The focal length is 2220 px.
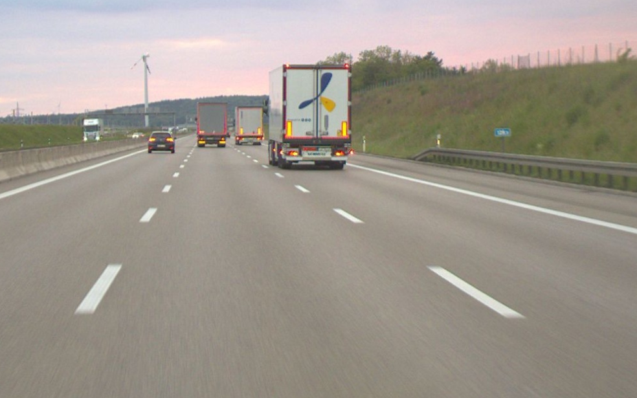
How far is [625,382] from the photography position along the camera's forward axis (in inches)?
532

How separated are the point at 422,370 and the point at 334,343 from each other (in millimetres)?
1747

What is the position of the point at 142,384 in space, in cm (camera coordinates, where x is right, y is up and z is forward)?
(-105, -110, 1320)

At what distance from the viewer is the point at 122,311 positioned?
18.3 metres

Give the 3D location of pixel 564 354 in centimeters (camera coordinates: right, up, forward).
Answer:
(167, -105, 1521)

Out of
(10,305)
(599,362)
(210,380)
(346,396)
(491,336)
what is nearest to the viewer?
(346,396)

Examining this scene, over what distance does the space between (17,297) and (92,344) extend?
4318 millimetres

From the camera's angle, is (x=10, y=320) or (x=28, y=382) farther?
(x=10, y=320)

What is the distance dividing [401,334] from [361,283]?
5.18 metres

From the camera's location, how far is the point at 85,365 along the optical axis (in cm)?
1418

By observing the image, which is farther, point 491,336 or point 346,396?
point 491,336

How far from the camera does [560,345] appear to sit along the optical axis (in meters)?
15.9

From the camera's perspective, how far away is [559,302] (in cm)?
1956

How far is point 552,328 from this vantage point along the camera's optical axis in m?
17.2

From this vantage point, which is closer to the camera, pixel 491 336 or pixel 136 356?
pixel 136 356

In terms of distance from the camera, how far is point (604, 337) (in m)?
16.5

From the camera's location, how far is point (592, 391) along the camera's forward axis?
1304cm

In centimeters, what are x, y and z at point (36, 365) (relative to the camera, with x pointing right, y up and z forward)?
(-180, -106, 1416)

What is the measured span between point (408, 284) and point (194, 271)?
2.67 m

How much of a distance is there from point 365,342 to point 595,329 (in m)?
2.12

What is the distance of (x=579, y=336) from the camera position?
54.1 feet

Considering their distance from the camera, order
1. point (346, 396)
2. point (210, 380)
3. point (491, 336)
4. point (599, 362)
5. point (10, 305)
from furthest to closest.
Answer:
point (10, 305), point (491, 336), point (599, 362), point (210, 380), point (346, 396)

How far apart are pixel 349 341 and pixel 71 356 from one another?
227cm
